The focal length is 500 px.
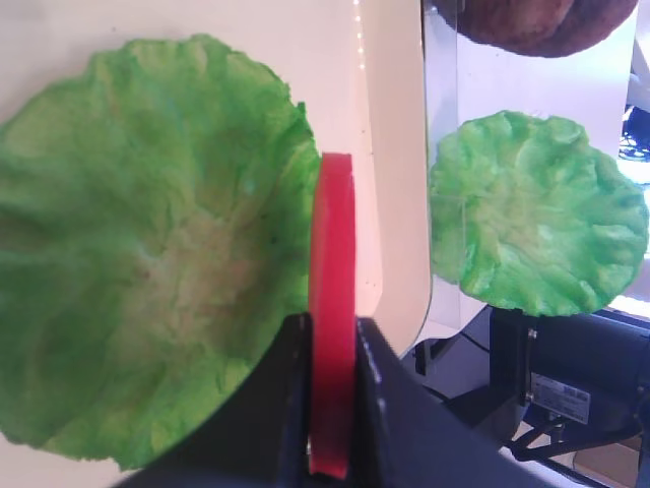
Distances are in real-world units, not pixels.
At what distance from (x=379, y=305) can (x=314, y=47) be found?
144 millimetres

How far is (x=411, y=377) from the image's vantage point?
88 mm

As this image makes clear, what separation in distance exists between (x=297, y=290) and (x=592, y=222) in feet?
0.540

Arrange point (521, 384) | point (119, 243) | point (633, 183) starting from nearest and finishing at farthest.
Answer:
point (119, 243) → point (633, 183) → point (521, 384)

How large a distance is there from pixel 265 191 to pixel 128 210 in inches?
2.14

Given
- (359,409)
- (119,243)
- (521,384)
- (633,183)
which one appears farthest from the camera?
(521,384)

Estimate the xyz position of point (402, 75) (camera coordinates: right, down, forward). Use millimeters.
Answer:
(35, -66, 226)

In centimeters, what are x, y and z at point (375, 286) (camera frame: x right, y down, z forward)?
(2.7, 3.6, 27.5)

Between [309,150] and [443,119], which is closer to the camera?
[309,150]

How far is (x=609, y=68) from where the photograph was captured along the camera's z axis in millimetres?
528

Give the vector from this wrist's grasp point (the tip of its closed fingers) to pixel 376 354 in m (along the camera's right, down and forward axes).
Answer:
(0.009, -0.002, -0.026)

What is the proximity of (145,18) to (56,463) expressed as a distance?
0.440 feet

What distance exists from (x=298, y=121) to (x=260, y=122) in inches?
0.59

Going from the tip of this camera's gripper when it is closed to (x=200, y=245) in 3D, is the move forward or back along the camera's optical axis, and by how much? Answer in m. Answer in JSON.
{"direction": "forward", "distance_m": 0.037}

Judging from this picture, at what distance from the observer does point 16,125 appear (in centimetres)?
10.4

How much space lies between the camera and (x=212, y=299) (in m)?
0.166

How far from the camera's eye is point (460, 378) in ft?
1.500

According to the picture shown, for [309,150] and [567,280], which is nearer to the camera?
[309,150]

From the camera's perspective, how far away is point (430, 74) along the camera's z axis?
10.22 inches

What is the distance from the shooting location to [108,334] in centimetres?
12.9

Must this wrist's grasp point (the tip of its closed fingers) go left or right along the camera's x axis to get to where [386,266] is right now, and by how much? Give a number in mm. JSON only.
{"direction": "right", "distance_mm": 32}

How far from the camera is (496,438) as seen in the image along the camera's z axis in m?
0.485

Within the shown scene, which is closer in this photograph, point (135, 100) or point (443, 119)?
point (135, 100)

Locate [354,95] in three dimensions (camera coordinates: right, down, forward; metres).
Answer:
(0.013, -0.058, 0.228)

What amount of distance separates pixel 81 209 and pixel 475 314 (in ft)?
1.104

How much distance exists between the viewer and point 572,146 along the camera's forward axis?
0.822 feet

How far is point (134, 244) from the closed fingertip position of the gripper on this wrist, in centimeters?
5.8
